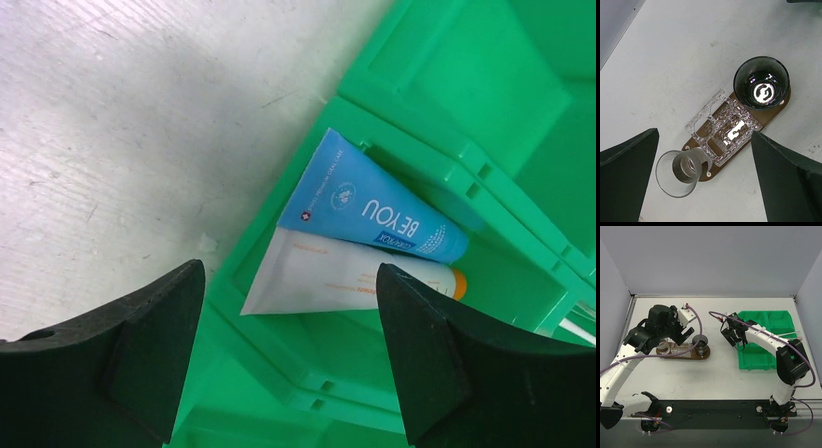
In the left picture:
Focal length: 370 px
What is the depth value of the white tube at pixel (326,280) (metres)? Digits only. 0.188
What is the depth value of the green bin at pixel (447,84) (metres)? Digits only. 0.226
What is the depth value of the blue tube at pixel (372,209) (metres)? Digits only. 0.181
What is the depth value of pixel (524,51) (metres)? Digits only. 0.236
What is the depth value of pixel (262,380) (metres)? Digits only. 0.176
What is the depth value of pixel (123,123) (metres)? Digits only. 0.176
